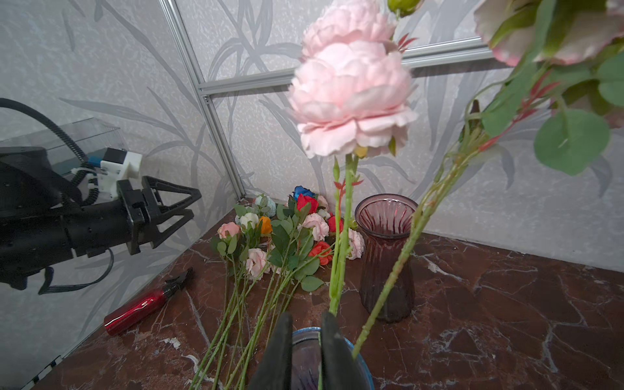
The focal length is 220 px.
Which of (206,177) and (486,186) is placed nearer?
(486,186)

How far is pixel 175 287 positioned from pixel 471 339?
634 mm

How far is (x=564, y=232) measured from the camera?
0.447m

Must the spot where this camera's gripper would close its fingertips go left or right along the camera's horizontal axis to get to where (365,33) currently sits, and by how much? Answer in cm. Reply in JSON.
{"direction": "right", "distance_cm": 3.0}

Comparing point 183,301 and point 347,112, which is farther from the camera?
point 183,301

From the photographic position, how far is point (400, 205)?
35.8cm

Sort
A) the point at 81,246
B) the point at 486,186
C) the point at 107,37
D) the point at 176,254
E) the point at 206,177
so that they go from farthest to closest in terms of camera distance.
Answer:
1. the point at 206,177
2. the point at 176,254
3. the point at 107,37
4. the point at 486,186
5. the point at 81,246

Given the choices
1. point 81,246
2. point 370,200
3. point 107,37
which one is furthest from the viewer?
point 107,37

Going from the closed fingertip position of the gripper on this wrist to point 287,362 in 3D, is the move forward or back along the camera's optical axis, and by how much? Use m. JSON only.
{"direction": "back", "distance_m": 0.025}

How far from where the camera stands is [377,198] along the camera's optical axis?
371mm

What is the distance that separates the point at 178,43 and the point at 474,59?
2.502ft

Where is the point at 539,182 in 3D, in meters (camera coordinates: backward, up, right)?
(-0.428, 0.026, 0.461)

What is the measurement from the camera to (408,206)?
0.348m

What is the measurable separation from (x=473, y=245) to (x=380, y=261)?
12.60 inches

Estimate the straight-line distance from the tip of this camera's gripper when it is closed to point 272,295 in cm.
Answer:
40.0

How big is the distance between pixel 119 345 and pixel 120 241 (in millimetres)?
356

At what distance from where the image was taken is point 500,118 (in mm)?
112

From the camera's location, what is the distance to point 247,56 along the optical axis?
0.607 m

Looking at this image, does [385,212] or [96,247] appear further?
[385,212]

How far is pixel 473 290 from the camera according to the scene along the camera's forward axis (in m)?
0.433

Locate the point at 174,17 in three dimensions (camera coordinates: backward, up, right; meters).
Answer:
(-0.633, 0.486, -0.373)

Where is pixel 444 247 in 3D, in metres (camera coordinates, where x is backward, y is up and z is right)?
(-0.525, -0.113, 0.336)

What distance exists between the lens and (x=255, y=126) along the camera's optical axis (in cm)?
73.0

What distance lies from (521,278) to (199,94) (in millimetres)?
966

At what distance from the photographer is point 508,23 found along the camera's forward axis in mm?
139

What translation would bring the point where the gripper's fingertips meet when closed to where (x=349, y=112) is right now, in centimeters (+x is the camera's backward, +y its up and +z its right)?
(-1.4, 8.9, 2.4)

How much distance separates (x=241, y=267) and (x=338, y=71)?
0.542 metres
